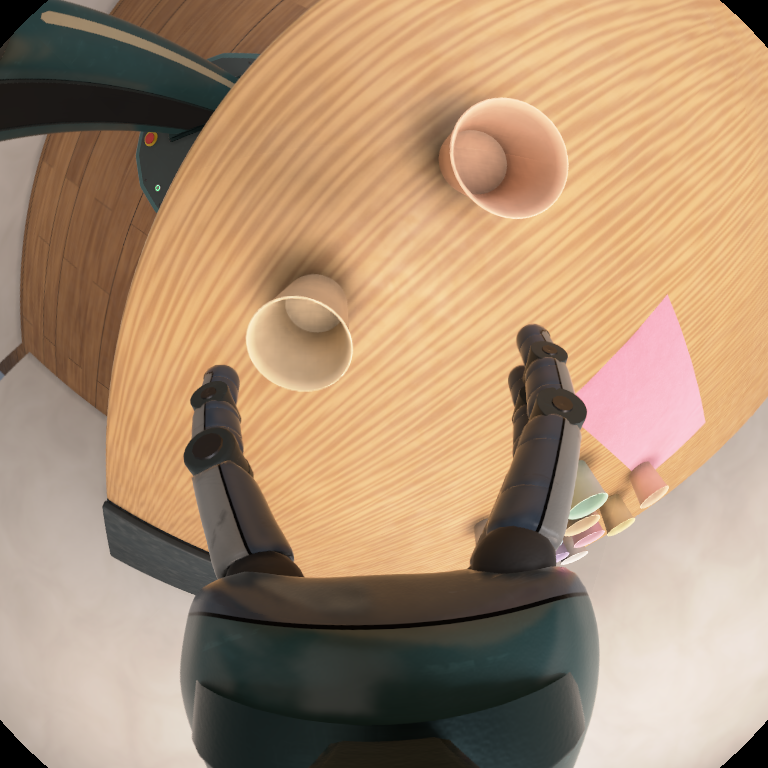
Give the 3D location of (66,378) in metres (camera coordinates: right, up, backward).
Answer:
(-2.010, 0.035, -1.201)

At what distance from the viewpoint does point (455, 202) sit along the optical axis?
24.2 cm

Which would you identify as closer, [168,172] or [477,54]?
[477,54]

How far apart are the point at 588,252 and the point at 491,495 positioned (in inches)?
17.67

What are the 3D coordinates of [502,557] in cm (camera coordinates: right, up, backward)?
(2.0, -2.9, -4.3)

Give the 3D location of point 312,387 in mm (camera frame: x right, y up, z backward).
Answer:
(-61, -3, -256)

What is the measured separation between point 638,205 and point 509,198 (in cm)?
19.9

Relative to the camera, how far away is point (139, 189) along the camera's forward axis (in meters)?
0.720

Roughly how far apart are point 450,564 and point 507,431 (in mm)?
571

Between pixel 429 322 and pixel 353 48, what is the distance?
0.944 feet

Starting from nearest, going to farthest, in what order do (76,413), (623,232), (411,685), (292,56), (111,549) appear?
(411,685)
(292,56)
(623,232)
(111,549)
(76,413)

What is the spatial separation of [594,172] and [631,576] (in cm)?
187.8

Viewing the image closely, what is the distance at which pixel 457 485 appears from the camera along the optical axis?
1.657 ft

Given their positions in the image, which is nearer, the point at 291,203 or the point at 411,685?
the point at 411,685

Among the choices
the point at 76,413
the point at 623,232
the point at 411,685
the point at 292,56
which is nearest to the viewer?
the point at 411,685

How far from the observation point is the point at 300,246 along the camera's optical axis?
263 mm

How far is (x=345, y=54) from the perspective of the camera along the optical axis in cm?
15.1

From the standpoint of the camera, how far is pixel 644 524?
3.773ft

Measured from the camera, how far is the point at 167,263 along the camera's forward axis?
0.257 meters

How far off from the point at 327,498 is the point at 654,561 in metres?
1.769

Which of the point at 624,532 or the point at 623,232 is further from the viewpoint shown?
the point at 624,532

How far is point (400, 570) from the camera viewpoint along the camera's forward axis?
0.781 metres

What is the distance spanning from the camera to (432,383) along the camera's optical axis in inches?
14.45
